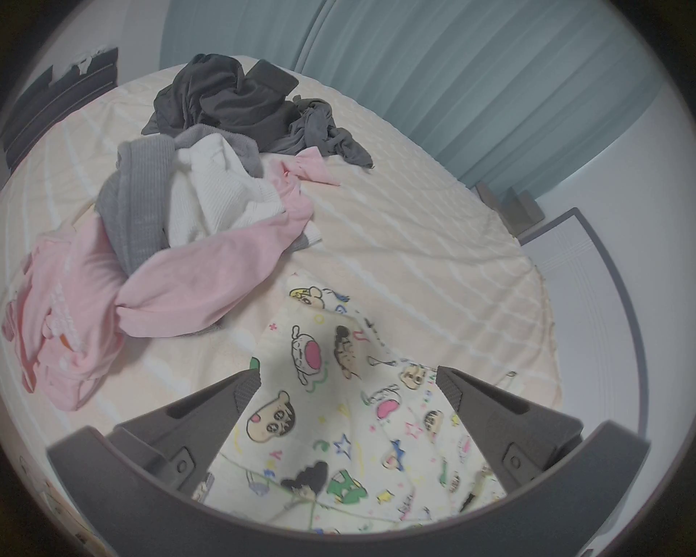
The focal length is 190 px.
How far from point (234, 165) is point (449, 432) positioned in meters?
0.47

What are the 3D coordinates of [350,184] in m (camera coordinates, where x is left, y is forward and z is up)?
(-0.007, 0.346, 0.186)

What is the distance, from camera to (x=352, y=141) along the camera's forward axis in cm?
36.9

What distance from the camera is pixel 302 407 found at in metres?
0.15

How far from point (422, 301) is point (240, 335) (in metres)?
0.27

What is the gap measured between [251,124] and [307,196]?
5.58 inches

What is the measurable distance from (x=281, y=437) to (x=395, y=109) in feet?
4.41

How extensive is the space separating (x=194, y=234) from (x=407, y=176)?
0.55 meters

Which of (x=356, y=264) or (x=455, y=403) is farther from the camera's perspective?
(x=356, y=264)

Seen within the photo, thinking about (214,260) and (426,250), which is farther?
(426,250)

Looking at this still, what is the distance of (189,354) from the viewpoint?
0.14 meters

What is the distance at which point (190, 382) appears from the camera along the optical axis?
0.419ft

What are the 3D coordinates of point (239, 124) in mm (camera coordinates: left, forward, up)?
(153, 197, 219)

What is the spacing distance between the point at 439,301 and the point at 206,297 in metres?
0.34

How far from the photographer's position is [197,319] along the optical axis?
0.12 meters

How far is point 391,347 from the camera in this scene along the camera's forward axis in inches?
9.37

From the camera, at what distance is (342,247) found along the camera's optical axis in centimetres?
27.0

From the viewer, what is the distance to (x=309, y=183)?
0.29m

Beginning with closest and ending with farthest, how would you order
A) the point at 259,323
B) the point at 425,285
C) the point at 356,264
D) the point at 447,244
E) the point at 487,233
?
the point at 259,323
the point at 356,264
the point at 425,285
the point at 447,244
the point at 487,233

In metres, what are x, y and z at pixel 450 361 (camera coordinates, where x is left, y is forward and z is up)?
(-0.173, 0.274, -0.138)

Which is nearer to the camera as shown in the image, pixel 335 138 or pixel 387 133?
pixel 335 138

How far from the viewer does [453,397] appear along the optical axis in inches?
2.86

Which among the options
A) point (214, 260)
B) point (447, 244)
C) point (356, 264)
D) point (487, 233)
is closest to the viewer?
point (214, 260)
